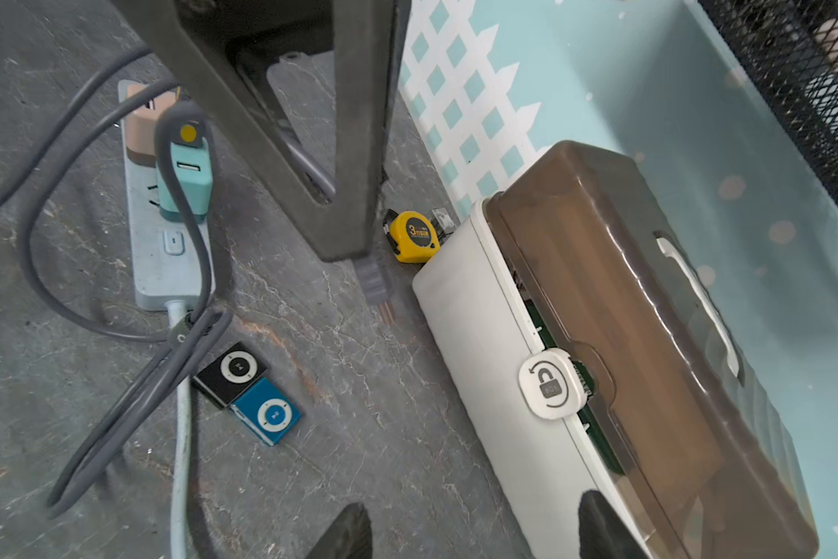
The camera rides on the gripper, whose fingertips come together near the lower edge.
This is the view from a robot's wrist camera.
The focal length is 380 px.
How much should the hand move in the plane perpendicular to the gripper's axis to point right at the teal charger seen at (186, 180)? Report lengths in cm. A rough figure will do. Just the number. Count right and up as positive.
[-18, 5]

In gripper-forward terms, how far away is the teal charger seen at (186, 180) from the tips? Report lengths in cm. A rough figure will do. Just the number.
19

What's the offset between my fingertips and the power strip seen at (163, 272), per axis of my own frame? Report lengths in cm. A rough figure will do. Just the number. Use signs: + is right and up and forward.
[-21, 0, 17]

